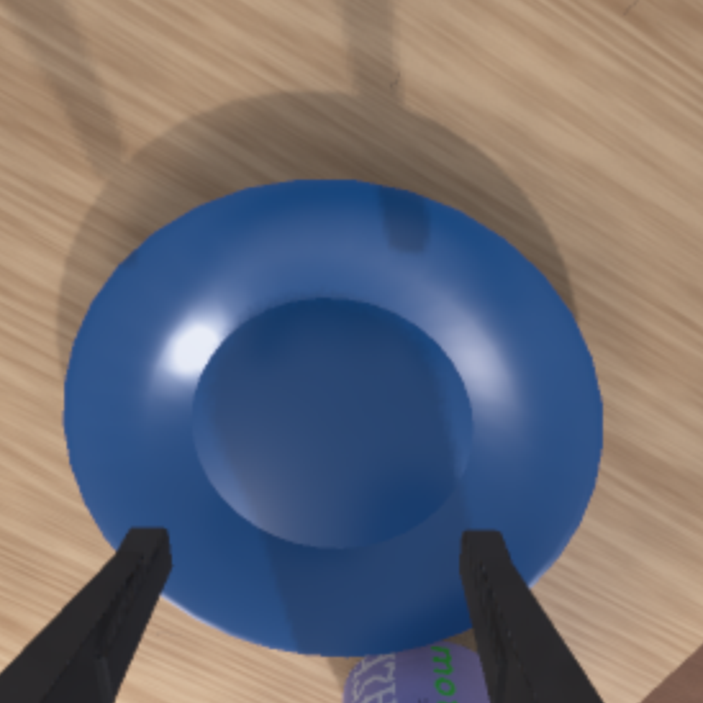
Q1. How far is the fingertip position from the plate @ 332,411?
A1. 6.3 cm away.

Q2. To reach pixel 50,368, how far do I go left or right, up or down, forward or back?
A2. Approximately 9.6 cm left, 1.6 cm up and 6.9 cm forward.

